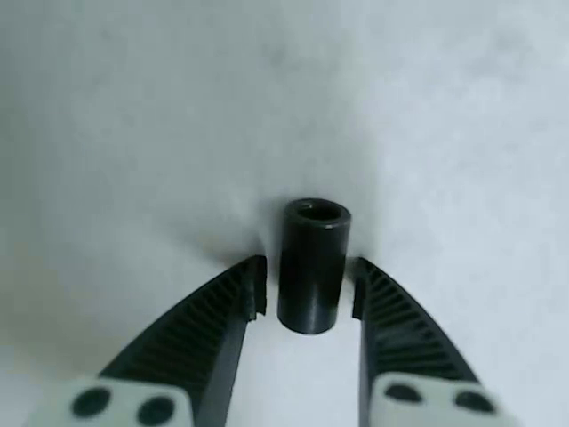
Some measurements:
### In this picture, how far from the camera is the spot at pixel (377, 65)? Tell me briefly.
About 11.4 cm from the camera.

### Between the black sleeve at (314, 267) and the spot at pixel (377, 65), what's the distance? Tell me briefly.
About 6.2 cm apart.

### Please give distance of the spot at pixel (299, 36) from the spot at pixel (207, 31). Tell me briefly.
2.5 cm or so.

### Work out how far the spot at pixel (425, 172) is from the camera's viewpoint. Tell me briefly.
Roughly 12.7 cm from the viewpoint.

